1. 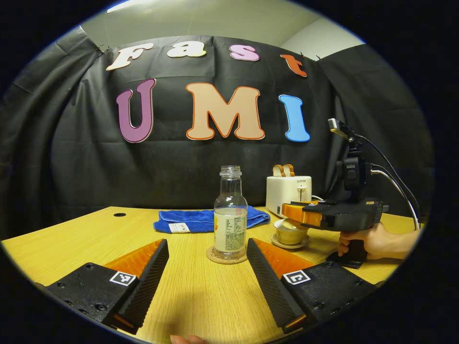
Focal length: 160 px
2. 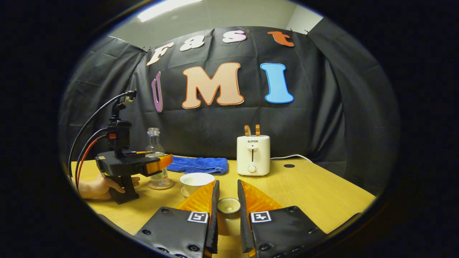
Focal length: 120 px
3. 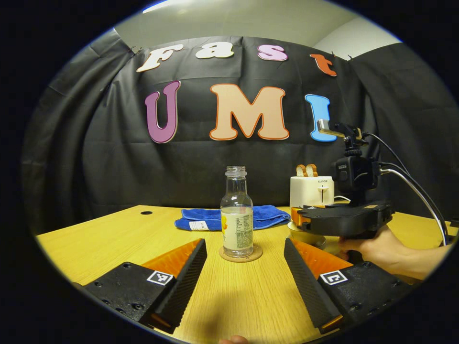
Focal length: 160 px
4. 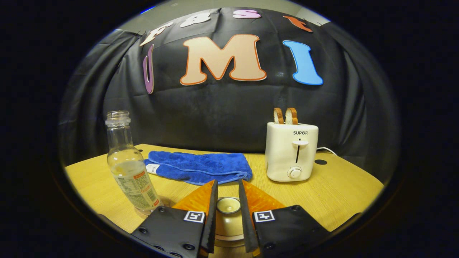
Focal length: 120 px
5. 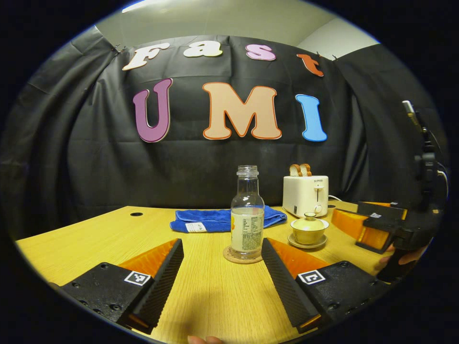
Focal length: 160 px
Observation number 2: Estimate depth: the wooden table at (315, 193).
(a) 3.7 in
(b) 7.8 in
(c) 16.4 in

b

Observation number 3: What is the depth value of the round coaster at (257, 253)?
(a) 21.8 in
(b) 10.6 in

b

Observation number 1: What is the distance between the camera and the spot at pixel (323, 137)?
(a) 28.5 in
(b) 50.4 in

a

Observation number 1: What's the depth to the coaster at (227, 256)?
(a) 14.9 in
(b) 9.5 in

b

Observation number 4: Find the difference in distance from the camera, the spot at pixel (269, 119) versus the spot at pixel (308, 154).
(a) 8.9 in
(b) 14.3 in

a

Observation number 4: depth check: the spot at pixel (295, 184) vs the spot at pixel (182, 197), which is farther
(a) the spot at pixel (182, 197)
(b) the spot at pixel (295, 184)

b

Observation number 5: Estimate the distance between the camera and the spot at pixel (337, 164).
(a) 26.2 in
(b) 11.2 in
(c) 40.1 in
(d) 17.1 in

a

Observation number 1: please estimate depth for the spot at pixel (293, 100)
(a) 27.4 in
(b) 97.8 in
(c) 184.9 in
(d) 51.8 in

a

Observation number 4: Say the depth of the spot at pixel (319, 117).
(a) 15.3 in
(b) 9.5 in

a

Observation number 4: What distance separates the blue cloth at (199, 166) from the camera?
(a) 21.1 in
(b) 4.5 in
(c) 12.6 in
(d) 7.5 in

c

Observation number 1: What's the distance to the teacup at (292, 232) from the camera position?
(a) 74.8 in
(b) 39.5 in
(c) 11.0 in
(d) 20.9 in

c

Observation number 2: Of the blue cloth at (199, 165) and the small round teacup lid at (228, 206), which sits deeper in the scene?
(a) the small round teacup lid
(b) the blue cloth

b

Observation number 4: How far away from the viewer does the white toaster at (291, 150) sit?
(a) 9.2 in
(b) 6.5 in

a

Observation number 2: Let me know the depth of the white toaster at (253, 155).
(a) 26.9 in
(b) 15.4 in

b

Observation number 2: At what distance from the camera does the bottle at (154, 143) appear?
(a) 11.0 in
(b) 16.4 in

a

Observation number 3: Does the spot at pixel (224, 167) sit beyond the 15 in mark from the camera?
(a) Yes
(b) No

a

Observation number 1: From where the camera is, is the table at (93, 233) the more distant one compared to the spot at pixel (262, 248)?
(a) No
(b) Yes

b

